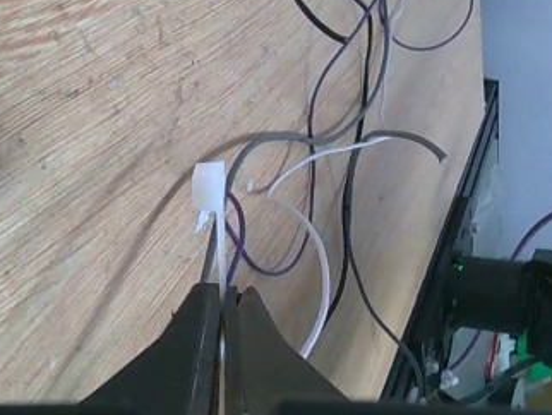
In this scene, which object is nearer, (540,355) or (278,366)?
(278,366)

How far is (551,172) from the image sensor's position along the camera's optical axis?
2.785ft

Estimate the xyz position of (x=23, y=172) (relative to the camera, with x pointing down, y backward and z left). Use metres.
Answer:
(-0.009, -0.162, 0.063)

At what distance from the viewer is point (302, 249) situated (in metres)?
0.323

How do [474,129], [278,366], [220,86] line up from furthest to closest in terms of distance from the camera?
1. [474,129]
2. [220,86]
3. [278,366]

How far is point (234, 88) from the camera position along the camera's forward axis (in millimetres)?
255

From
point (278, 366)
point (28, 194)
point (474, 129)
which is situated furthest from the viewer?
point (474, 129)

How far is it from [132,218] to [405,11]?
309mm

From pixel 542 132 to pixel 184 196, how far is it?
0.693m

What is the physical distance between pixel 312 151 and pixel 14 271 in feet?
0.629

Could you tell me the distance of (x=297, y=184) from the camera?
31.4 centimetres

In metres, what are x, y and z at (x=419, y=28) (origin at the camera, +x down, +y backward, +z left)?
(-0.126, -0.485, -0.100)

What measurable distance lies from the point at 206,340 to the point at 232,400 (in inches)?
0.94

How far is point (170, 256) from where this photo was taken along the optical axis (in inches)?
8.77

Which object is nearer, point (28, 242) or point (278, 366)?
point (278, 366)

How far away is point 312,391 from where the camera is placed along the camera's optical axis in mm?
84

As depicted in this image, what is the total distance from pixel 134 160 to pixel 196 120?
1.46 inches

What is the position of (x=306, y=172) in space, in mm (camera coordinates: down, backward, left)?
(-17, -324, -14)

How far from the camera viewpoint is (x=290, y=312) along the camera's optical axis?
318 mm

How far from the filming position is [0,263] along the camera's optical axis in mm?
157

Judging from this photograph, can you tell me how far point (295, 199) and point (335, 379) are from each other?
0.407 feet

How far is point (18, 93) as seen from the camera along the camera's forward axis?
159mm

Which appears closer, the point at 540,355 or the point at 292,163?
the point at 292,163
